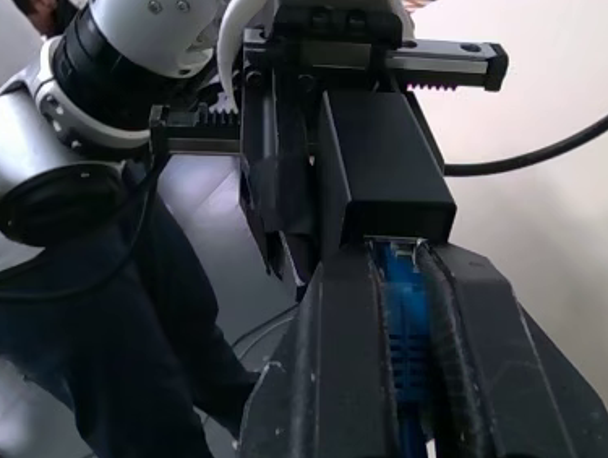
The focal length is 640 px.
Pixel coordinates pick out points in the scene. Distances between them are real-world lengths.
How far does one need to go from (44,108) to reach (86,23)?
0.155ft

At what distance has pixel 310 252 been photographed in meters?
0.128

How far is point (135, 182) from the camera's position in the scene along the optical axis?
14.66 inches

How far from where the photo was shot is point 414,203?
104 mm

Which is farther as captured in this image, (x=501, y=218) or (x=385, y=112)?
(x=501, y=218)

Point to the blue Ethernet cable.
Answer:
[401,332]

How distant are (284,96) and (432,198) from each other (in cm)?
6.2

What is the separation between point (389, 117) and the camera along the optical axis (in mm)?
133

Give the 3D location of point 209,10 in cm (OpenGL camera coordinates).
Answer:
(-3.7, 8.6, -25.1)

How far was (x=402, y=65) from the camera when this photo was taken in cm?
16.6

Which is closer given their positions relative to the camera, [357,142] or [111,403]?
[357,142]

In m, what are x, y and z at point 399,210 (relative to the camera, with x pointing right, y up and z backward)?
(0.016, 0.003, -0.104)

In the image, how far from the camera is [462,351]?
66mm

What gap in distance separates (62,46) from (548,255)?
23.9 centimetres

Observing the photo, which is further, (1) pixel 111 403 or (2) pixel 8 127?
(1) pixel 111 403

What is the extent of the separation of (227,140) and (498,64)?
0.254 feet

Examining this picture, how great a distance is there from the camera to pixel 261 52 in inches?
6.30

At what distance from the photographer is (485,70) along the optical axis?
0.171m

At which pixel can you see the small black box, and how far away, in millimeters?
(381, 164), 114 millimeters
